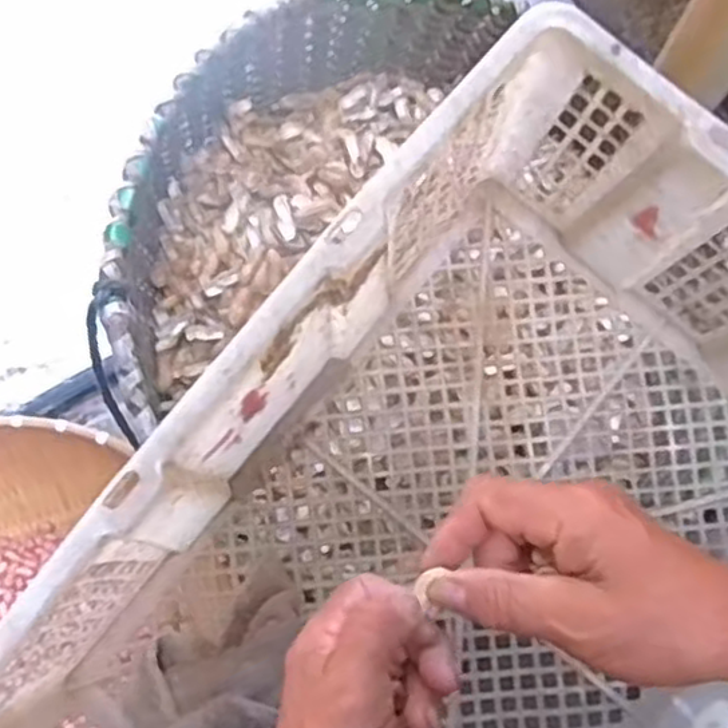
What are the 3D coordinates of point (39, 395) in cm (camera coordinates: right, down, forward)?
(-32.0, 3.1, 82.9)

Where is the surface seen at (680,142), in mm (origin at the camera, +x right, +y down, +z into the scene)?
(158, -110, 444)

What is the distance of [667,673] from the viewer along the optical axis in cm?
32.7

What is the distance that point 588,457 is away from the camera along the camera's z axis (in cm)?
57.3

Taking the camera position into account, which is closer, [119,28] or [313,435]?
[313,435]

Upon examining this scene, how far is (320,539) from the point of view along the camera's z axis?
555mm

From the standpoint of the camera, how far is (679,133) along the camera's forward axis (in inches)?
17.36

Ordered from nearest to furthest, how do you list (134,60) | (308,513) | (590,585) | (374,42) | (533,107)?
(590,585)
(533,107)
(308,513)
(374,42)
(134,60)

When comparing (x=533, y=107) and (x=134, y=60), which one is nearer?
(x=533, y=107)

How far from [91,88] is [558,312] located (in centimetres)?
67.1

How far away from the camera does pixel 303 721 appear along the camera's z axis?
1.087 ft

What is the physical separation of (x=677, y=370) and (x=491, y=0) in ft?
1.005

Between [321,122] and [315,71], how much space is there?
5.7cm

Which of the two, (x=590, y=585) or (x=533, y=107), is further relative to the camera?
(x=533, y=107)

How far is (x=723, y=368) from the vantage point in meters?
0.578

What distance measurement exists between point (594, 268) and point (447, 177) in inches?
4.60

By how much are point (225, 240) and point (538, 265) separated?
0.238m

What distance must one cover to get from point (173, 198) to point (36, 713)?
41.5 cm

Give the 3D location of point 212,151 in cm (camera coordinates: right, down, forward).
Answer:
(-12.6, -17.6, 71.6)

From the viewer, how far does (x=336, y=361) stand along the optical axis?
570 mm

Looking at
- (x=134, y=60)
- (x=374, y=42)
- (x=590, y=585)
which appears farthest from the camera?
(x=134, y=60)

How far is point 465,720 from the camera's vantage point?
54.3 centimetres

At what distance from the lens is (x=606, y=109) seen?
1.538ft
